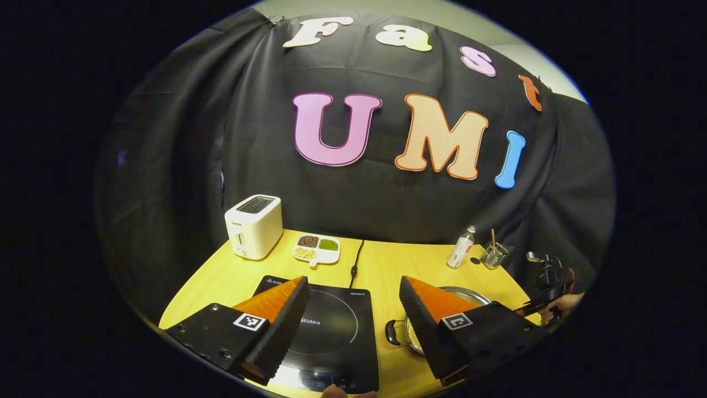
- Check which of point (317, 233) and point (352, 263) is farther from the camera. Tell me briefly.
- I think point (317, 233).
- Check which of point (496, 197) and point (217, 219) is farther from the camera. Tell me briefly.
- I think point (217, 219).
- what is distance of point (305, 194) to the camera
Answer in inches. Round it. Tell me briefly.
- Depth: 25 inches.
- Camera-to-point (316, 158) range (inches)? Round it. Tell me briefly.
- Its depth is about 23 inches.
